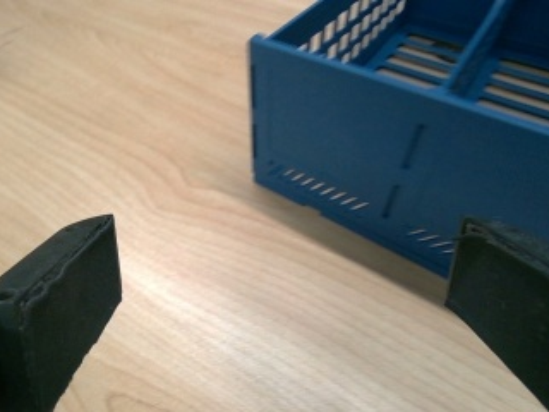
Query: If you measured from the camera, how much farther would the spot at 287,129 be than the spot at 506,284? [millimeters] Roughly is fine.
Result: 119
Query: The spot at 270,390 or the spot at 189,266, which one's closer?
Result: spot at 270,390
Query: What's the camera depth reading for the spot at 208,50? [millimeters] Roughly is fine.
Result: 349
